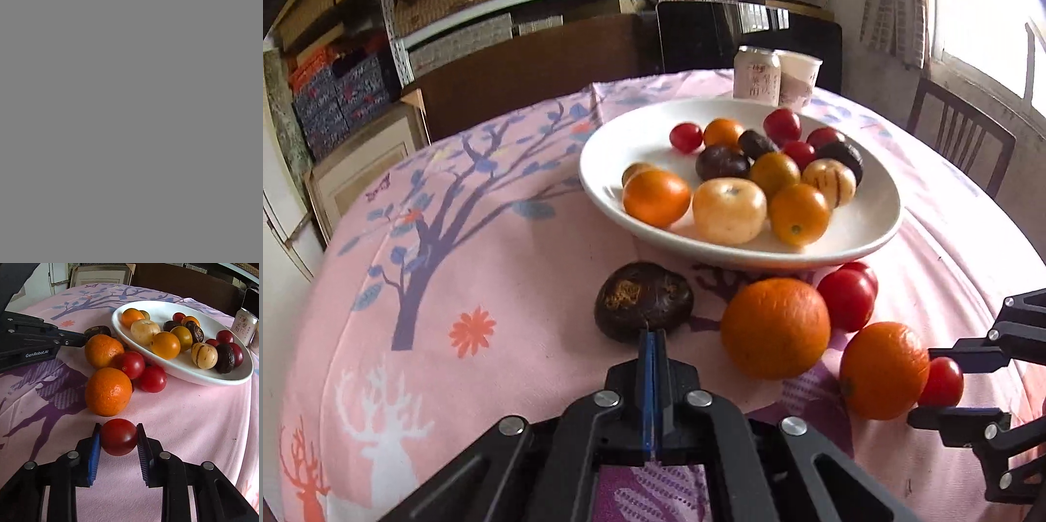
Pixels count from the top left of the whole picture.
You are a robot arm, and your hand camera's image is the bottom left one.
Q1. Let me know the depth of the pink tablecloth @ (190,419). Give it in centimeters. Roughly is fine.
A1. about 15 cm

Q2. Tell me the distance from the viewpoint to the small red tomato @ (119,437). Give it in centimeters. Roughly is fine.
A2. about 10 cm

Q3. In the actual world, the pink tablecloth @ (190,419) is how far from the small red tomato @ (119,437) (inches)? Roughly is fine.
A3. about 3 in

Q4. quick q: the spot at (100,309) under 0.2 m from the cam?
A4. no

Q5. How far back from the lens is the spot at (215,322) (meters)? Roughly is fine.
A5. about 0.26 m

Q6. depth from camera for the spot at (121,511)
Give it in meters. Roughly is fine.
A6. about 0.09 m

